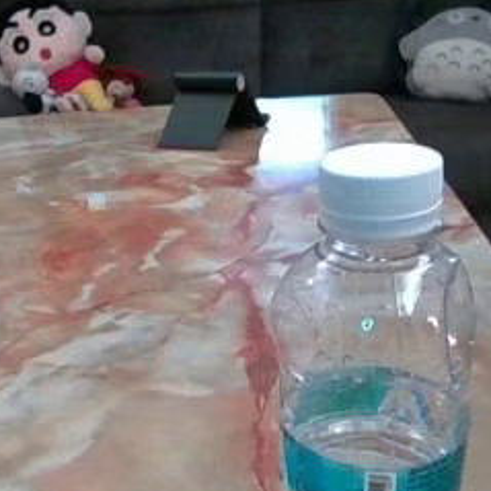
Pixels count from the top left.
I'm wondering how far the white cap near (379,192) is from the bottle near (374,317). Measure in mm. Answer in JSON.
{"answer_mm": 31}
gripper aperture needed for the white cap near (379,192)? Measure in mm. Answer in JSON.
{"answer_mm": 28}
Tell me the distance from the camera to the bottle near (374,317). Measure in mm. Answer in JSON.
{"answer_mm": 204}
